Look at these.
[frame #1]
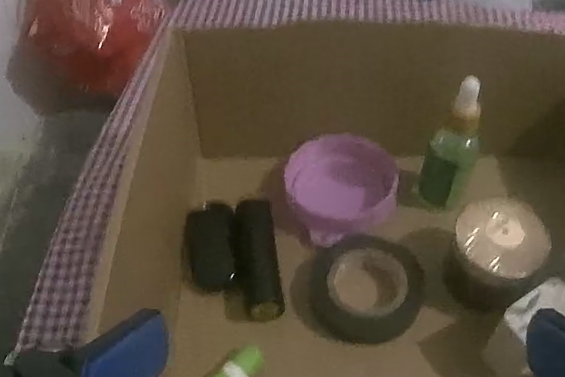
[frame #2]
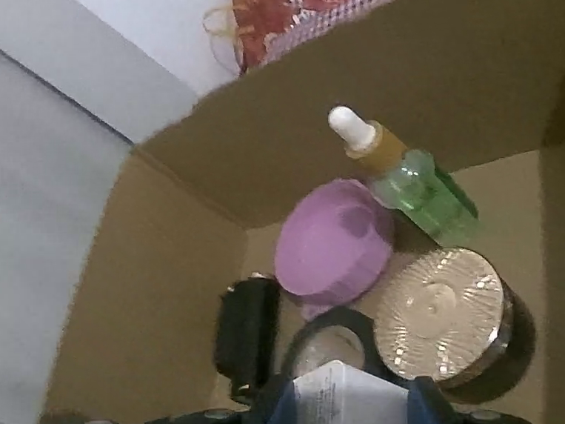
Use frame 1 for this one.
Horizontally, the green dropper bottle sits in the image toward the right.
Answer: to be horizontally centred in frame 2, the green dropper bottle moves left.
